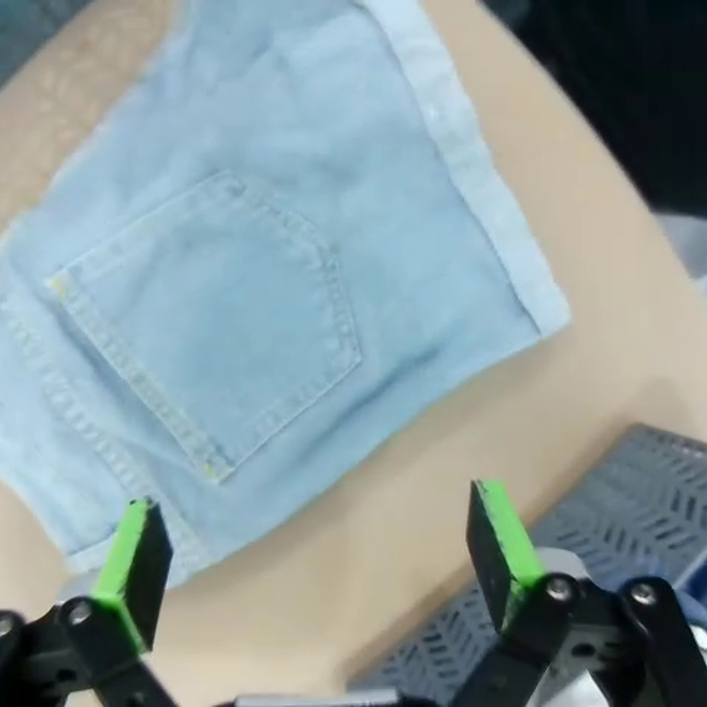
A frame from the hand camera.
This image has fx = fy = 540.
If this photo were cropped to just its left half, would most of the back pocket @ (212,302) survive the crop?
Yes

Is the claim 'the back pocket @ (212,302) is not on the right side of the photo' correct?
Yes

